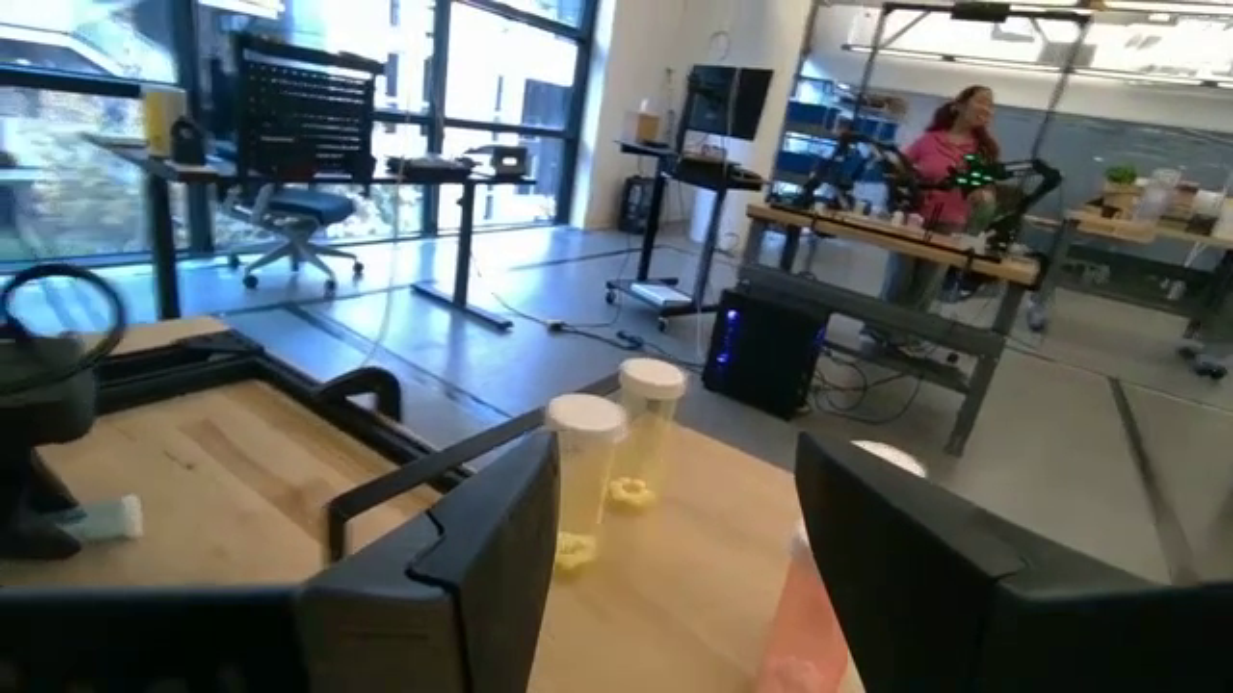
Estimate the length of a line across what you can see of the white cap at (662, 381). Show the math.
Physical size ≈ 2.6 cm
Opposite edges: (621, 371), (685, 387)
Apparent size = sqrt((685 - 621)^2 + (387 - 371)^2) = 66 px
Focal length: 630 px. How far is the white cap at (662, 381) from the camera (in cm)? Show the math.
Depth = focal length * physical size / apparent size = 630 * 2.6 / 66 = 24.8 cm
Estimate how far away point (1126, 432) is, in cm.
325.7
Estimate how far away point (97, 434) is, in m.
0.487
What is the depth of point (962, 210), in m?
2.742
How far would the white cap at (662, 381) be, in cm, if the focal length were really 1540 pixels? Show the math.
Depth = focal length * physical size / apparent size = 1540 * 2.6 / 66 = 60.7 cm
